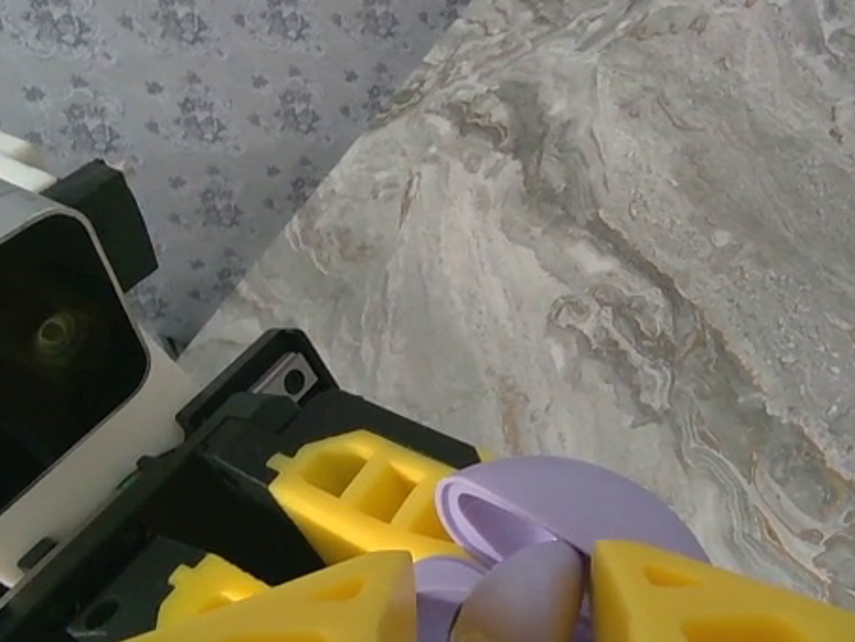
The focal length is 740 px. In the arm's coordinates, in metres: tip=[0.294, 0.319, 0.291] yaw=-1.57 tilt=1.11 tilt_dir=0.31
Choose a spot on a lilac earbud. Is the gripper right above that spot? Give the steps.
Lilac earbud: at (518, 618)
Spot straight below the gripper: (502, 578)
Offset right in the picture ~ 0.004 m
Offset up in the picture ~ -0.006 m
Picture right, in the arm's axes = (cos(yaw), sin(yaw)) = (cos(-1.57), sin(-1.57)) = (0.001, -1.000)
Picture up, in the arm's axes = (-sin(yaw), cos(yaw)) = (1.000, 0.001)
Move = offset right * picture right + offset up * picture up = 0.004 * (0.001, -1.000) + (-0.006) * (1.000, 0.001) = (-0.006, -0.004) m
New position = tip + move = (0.294, 0.319) + (-0.006, -0.004) = (0.288, 0.315) m
Length of the move = sqrt((-0.006)**2 + (-0.004)**2) = 0.007 m
Lined up (within 0.02 m)? 0.007 < 0.02, so yes
